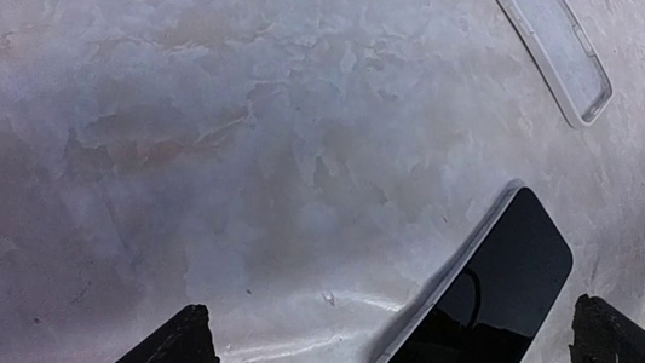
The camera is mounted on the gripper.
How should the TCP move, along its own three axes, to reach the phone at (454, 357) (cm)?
Right: 3.2 cm, down: 10.3 cm, forward: 5.5 cm.
